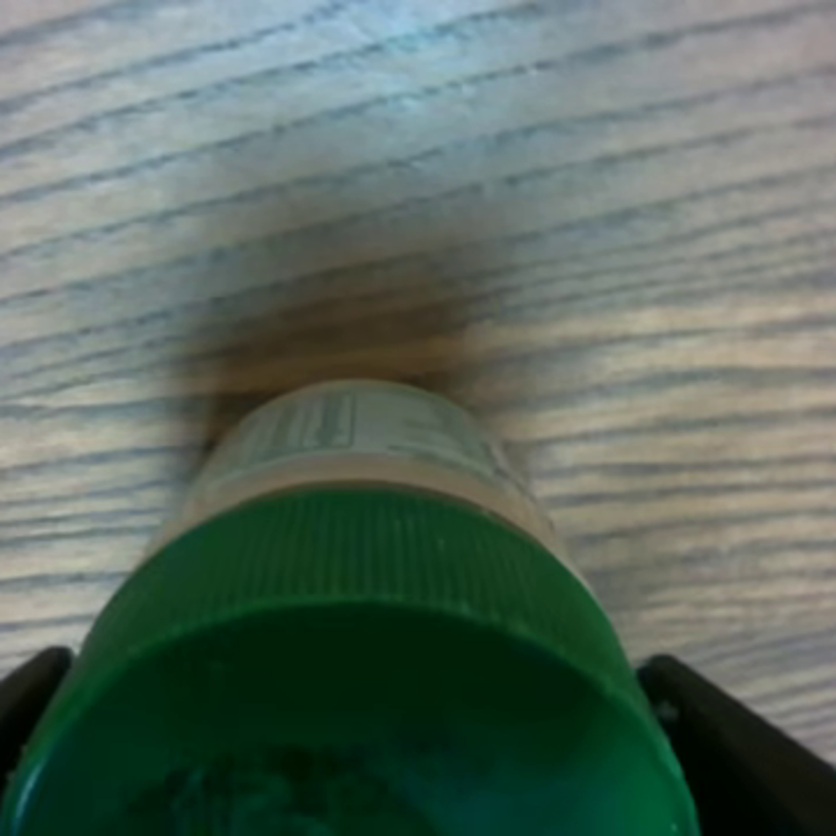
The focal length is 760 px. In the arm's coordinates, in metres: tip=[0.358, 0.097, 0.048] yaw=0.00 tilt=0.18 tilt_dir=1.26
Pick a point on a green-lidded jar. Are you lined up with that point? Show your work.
Green-lidded jar: at (349, 676)
Spot straight below the gripper: (367, 519)
Error right in the picture ≈ -0.004 m
Error up in the picture ≈ 0.022 m (measured parallel to the ground, though from here the point appears below the landing spot)
Picture right, in the arm's axes = (cos(yaw), sin(yaw)) = (cos(0.00), sin(0.00)) = (1.000, 0.000)
Picture up, in the arm's axes = (-sin(yaw), cos(yaw)) = (0.000, 1.000)
Move = error right × picture right + error up × picture up = -0.004 × (1.000, 0.000) + 0.022 × (0.000, 1.000) = (-0.004, 0.022) m
Goal = tip + move = (0.358, 0.097) + (-0.004, 0.022) = (0.354, 0.119) m
Length of the move = √((-0.004)² + 0.022²) = 0.022 m
Lined up (within 0.02 m)? 0.022 ≥ 0.02, so no
